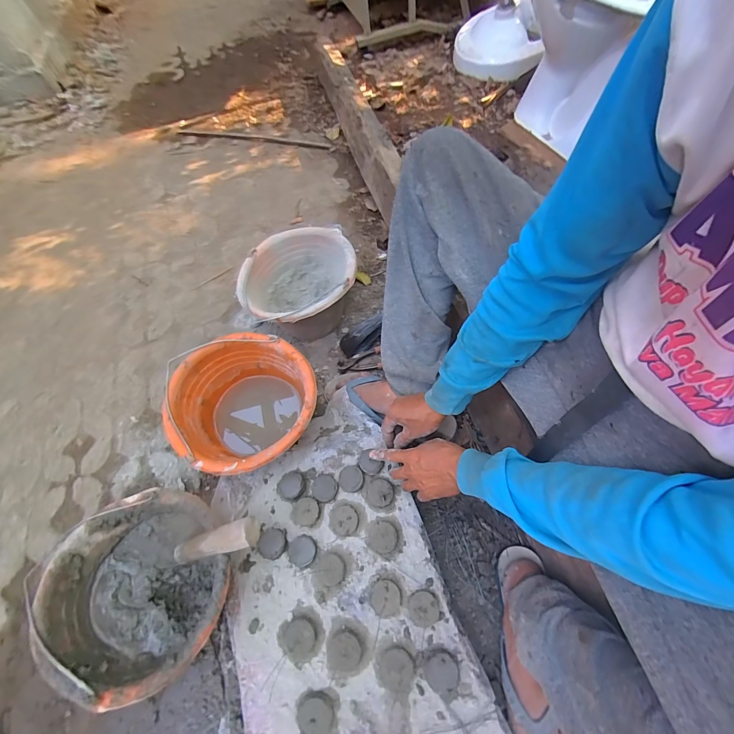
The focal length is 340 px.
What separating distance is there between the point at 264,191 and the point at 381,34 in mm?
990

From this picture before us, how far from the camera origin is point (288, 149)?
124.1 centimetres

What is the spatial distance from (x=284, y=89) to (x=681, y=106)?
1716 mm

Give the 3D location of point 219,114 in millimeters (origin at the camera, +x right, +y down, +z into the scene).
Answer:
(-620, -1059, 1435)

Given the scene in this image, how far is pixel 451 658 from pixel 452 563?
0.141 meters

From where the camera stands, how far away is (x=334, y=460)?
2.018ft

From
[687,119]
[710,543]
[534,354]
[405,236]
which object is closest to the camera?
[687,119]

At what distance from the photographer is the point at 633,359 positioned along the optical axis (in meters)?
0.304

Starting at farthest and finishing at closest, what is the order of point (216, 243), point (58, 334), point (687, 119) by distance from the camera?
point (216, 243)
point (58, 334)
point (687, 119)

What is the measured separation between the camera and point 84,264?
1009 mm

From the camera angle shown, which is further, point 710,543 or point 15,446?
point 15,446

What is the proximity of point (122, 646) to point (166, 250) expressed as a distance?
958mm

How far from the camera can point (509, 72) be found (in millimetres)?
1242

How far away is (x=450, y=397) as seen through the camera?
19.63 inches

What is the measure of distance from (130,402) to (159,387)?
6.9cm

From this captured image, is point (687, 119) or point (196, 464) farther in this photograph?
point (196, 464)

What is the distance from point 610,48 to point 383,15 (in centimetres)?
138.1

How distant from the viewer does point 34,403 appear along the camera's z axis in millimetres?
784

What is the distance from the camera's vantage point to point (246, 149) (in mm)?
1273

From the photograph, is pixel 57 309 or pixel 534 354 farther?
pixel 57 309

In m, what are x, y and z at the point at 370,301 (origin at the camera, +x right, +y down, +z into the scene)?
(0.008, -0.168, 0.873)

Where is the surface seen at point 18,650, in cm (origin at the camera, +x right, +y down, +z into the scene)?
(-57.5, 46.8, 56.4)

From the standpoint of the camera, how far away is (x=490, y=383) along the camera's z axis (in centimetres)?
47.8
